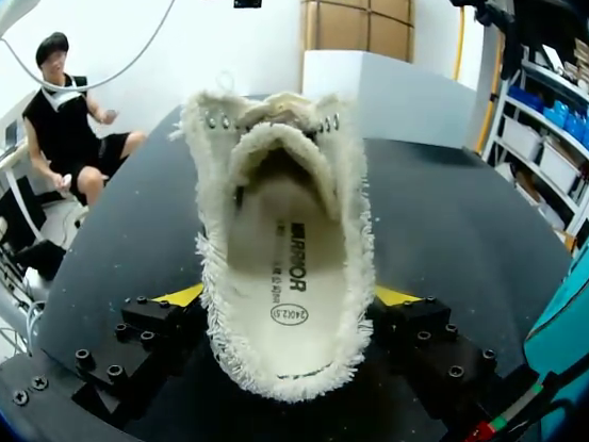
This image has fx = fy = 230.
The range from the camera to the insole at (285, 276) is 0.12 m.
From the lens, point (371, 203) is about 0.21 m away.
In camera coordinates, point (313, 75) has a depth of 0.48 m.
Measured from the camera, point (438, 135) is 0.35 m away.
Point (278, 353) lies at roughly 0.08 m from the camera.
